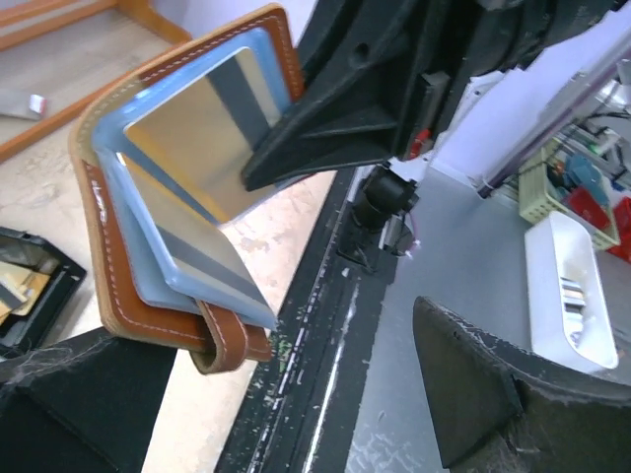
* **sideways move to the holder at (100,245) (inches; use signs: + is right):** -2
* **L/R of the card at (192,138) w.r.t. gripper:** left
* **forward reach from the fingertips to the card at (192,138) (inches):** 2
